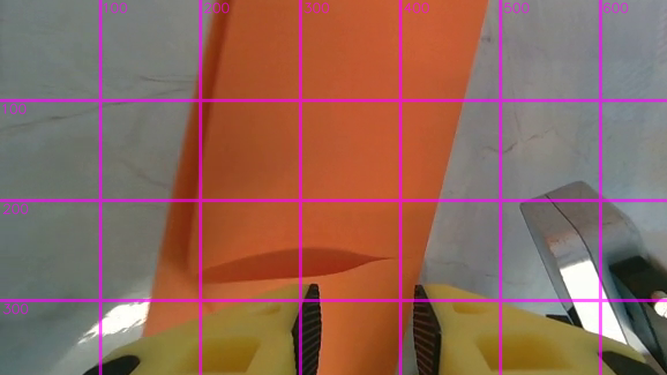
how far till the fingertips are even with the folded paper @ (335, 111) 5.2 cm.
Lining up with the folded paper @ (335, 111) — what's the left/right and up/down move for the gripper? Left: 0.9 cm, up: 2.1 cm.
